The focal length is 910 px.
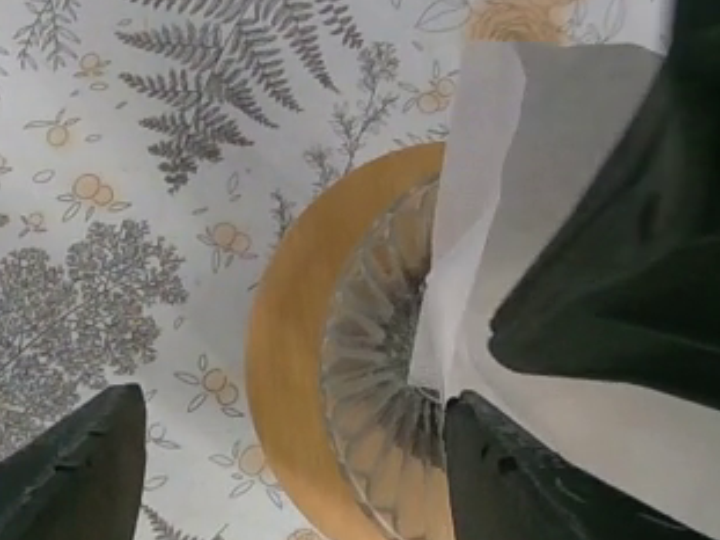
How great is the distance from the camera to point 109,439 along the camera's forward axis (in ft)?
0.39

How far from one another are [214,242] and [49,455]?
27.5 centimetres

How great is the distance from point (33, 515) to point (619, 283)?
10.0cm

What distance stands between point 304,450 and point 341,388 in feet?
0.07

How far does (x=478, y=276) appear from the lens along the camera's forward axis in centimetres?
19.9

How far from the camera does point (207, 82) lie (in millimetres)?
380

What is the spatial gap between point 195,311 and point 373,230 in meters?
0.16

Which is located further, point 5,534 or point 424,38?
point 424,38

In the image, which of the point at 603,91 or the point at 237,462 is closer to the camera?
the point at 603,91

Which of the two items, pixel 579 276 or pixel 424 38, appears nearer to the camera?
pixel 579 276

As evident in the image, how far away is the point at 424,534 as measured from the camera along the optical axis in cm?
22.8

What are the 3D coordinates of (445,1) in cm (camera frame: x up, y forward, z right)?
(11.8, 40.1, 3.7)

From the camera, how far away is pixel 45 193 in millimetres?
365

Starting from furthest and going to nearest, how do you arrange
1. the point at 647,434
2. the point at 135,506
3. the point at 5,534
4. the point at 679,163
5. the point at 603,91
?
the point at 647,434
the point at 603,91
the point at 135,506
the point at 679,163
the point at 5,534

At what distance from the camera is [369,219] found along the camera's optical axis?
0.765 feet

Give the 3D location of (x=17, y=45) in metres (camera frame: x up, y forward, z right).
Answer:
(0.093, 0.367, -0.142)

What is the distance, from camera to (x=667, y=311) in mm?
156

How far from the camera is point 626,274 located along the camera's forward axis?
14.2 cm

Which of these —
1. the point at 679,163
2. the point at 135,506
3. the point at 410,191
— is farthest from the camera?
the point at 410,191

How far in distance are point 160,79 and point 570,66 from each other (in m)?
0.24

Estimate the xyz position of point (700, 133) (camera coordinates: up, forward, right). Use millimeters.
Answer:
(16, 106, 39)

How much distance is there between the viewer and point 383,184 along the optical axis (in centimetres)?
23.8

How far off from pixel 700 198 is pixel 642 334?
0.183 ft
